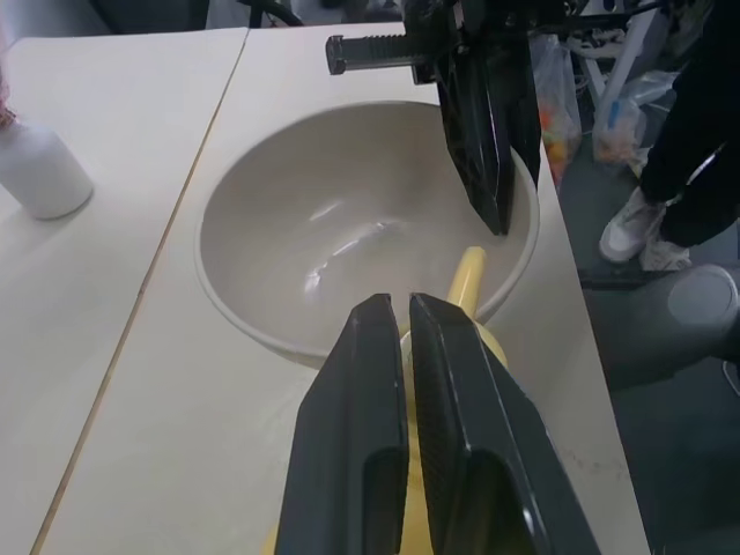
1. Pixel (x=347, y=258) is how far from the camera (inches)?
9.0 in.
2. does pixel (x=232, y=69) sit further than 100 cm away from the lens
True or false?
False.
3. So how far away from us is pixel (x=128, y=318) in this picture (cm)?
37.8 cm.
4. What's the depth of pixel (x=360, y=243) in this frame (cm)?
23.2 cm.
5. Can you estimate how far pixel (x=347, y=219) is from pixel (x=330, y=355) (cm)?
16.8 cm.
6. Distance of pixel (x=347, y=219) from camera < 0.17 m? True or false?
False.
